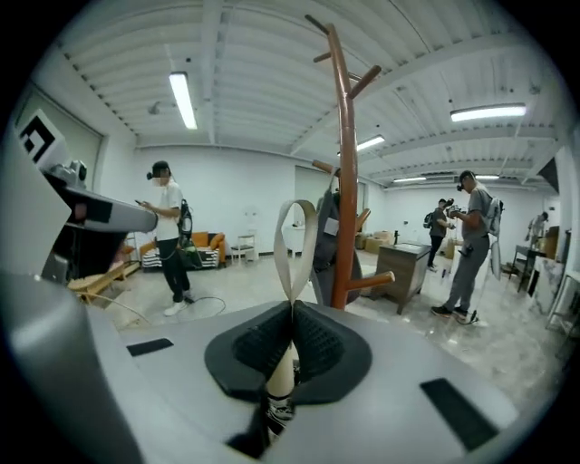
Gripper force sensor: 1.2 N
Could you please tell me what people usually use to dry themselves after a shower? A towel
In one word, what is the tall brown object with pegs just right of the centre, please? Coatrack
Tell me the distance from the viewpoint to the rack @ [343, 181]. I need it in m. The rack @ [343, 181] sits about 0.26 metres away.
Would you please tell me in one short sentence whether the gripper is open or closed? The gripper is closed.
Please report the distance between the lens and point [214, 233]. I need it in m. I'd say 3.48 metres.
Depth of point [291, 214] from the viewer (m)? Estimated at 4.60 metres.
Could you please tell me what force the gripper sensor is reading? 1.2 N
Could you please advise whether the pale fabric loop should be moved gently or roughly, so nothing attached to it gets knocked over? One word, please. Gently
